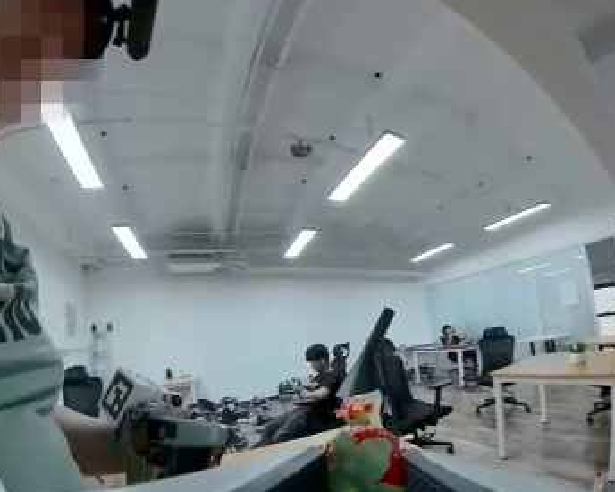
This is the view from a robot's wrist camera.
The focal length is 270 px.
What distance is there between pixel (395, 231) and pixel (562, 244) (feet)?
~12.4 feet
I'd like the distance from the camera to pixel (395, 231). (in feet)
~21.7 feet
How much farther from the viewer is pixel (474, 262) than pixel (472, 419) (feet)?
~10.8 feet
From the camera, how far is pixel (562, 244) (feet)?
~12.1 feet
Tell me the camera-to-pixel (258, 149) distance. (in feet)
~11.7 feet
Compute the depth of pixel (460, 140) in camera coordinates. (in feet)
~11.2 feet
